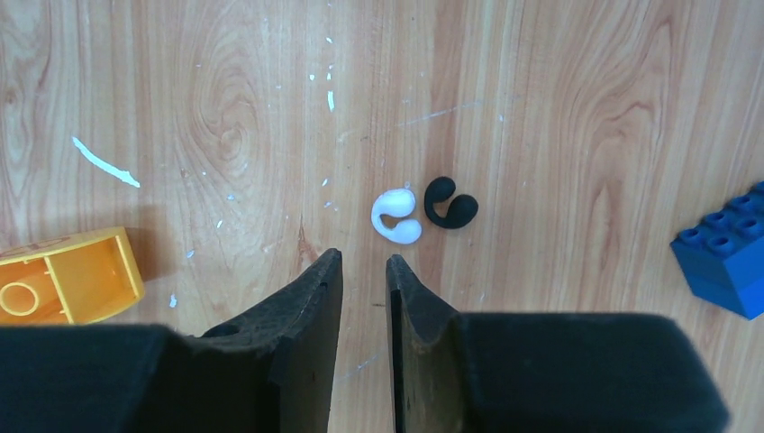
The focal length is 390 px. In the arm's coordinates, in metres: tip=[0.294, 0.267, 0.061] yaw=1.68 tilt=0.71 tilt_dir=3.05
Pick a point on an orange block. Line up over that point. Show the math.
Orange block: pixel (70, 277)
Spot straight below the gripper: (352, 234)
Gap right in the image ≈ -0.111 m
Gap up in the image ≈ -0.004 m
Image right, in the arm's axes = (cos(yaw), sin(yaw)) = (cos(1.68), sin(1.68)) = (-0.109, 0.994)
Image up, in the arm's axes = (-sin(yaw), cos(yaw)) = (-0.994, -0.109)
Move = gap right * image right + gap up * image up = -0.111 * (-0.109, 0.994) + (-0.004) * (-0.994, -0.109) = (0.016, -0.110) m
Target = tip + move = (0.294, 0.267) + (0.016, -0.110) = (0.310, 0.157) m
Distance to move = sqrt(0.016^2 + (-0.110)^2) = 0.111 m
Lined up to begin with (within 0.02 m)? 0.111 >= 0.02, so no
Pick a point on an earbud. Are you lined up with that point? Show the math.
Earbud: pixel (396, 202)
Spot straight below the gripper: (352, 234)
Gap right in the image ≈ 0.020 m
Gap up in the image ≈ 0.018 m
Image right, in the arm's axes = (cos(yaw), sin(yaw)) = (cos(1.68), sin(1.68)) = (-0.109, 0.994)
Image up, in the arm's axes = (-sin(yaw), cos(yaw)) = (-0.994, -0.109)
Move = gap right * image right + gap up * image up = 0.020 * (-0.109, 0.994) + 0.018 * (-0.994, -0.109) = (-0.020, 0.018) m
Target = tip + move = (0.294, 0.267) + (-0.020, 0.018) = (0.274, 0.285) m
Distance to move = sqrt((-0.020)^2 + 0.018^2) = 0.027 m
Lined up (within 0.02 m)? 0.027 >= 0.02, so no
